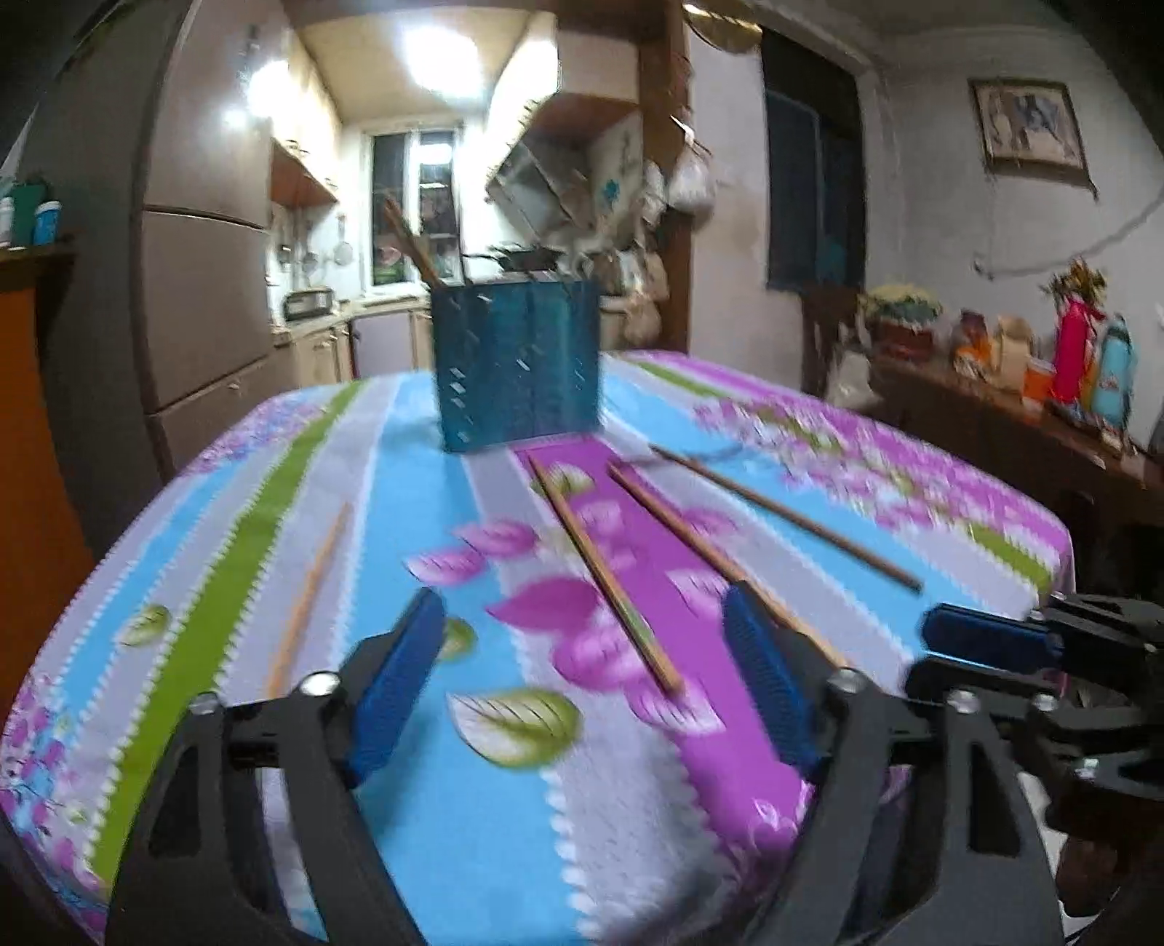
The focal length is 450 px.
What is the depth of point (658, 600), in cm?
19.7
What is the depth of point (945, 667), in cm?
8.9
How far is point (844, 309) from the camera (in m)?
1.676
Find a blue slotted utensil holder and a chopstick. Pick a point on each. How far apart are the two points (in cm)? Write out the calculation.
Blue slotted utensil holder: pixel (515, 340), depth ~ 33.9 cm
Chopstick: pixel (697, 468), depth ~ 32.3 cm
Offset in the image plane ~ 17.1 cm
Depth offset = 33.9 - 32.3 = 1.6 cm
Total distance = sqrt(offset in the image plane**2 + depth offset**2) = sqrt(17.1**2 + 1.6**2) = 17.2 cm
